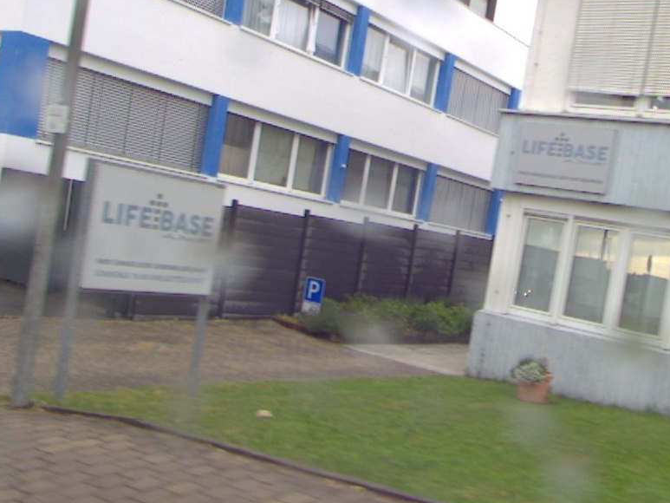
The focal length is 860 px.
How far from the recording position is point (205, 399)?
832cm

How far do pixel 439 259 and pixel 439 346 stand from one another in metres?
3.00

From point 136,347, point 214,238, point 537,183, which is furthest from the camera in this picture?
point 537,183

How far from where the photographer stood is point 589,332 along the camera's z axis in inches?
485

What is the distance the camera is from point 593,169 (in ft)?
40.1

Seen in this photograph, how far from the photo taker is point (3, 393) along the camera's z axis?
7.65 metres

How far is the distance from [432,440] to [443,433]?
0.37 metres

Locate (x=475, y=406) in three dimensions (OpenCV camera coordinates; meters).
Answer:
(1.62, 1.70, 9.63)

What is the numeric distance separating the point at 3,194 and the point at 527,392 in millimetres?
9489

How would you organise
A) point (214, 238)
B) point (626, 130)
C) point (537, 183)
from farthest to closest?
point (537, 183) → point (626, 130) → point (214, 238)

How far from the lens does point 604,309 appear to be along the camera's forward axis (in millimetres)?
12384

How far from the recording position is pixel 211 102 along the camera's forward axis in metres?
19.0

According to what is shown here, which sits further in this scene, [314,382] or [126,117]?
[126,117]

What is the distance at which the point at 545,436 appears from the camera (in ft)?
27.0

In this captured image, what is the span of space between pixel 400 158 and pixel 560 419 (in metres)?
15.9

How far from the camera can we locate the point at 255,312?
15224 millimetres

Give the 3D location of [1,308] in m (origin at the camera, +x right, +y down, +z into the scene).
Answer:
(-4.75, 0.80, 12.78)

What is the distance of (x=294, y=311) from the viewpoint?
1580 cm

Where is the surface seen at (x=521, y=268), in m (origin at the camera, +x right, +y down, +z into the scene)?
(2.93, 0.25, 13.13)

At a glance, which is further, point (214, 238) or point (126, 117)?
point (126, 117)

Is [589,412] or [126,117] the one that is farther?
[126,117]

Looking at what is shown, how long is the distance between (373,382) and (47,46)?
8.89 m

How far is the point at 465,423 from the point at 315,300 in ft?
23.1
